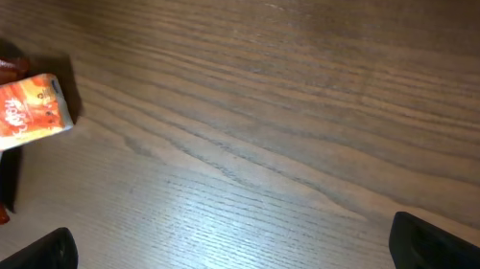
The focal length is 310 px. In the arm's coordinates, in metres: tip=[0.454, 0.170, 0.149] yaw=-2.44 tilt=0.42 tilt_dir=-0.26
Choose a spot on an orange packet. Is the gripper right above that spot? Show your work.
Orange packet: at (16, 112)
Spot straight below the gripper: (274, 161)
Offset right in the image ~ -0.208 m
Offset up in the image ~ 0.037 m
Image right, in the arm's axes = (cos(yaw), sin(yaw)) = (cos(-2.44), sin(-2.44)) = (-0.764, -0.645)
Image up, in the arm's axes = (-sin(yaw), cos(yaw)) = (0.645, -0.764)
Move = offset right * image right + offset up * image up = -0.208 * (-0.764, -0.645) + 0.037 * (0.645, -0.764) = (0.183, 0.106) m
Target = tip + move = (0.454, 0.170) + (0.183, 0.106) = (0.637, 0.276) m
Length of the move = sqrt(0.183**2 + 0.106**2) = 0.211 m
Lined up (within 0.02 m)? 0.211 >= 0.02, so no
